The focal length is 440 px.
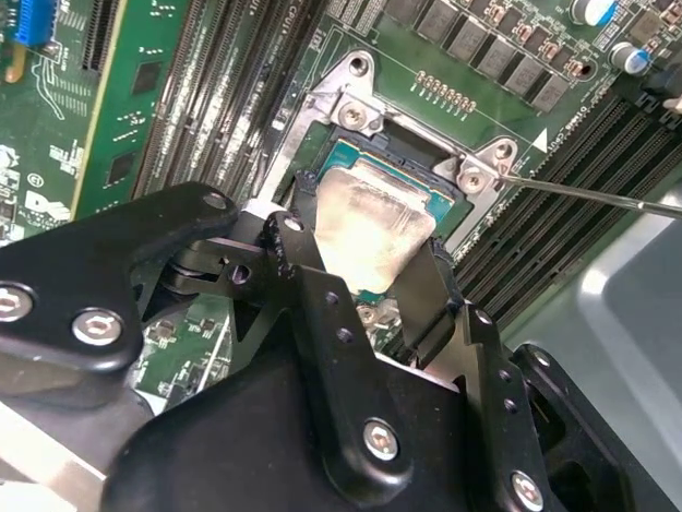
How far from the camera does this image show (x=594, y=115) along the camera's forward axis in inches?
5.42

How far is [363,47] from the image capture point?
0.126 m

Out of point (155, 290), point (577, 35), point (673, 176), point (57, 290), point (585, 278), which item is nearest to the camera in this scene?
point (57, 290)

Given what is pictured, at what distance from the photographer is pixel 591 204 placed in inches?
6.15

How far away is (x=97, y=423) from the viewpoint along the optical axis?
5.8cm

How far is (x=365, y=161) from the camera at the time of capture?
0.138 metres

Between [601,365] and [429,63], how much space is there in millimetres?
120

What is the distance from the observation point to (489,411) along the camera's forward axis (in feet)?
0.263

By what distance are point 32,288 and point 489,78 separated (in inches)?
5.02

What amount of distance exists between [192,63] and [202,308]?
101mm

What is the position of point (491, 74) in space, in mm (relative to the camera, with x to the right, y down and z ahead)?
(45, -54, 130)

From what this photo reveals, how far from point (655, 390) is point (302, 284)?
0.403ft

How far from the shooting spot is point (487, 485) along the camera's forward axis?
6.6 centimetres

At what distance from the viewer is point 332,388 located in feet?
0.219

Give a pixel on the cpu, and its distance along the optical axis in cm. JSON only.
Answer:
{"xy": [371, 224], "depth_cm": 14.5}

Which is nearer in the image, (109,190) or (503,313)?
(109,190)

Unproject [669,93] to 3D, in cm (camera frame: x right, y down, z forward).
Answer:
(9.1, -4.5, 12.0)

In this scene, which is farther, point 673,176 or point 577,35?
point 673,176
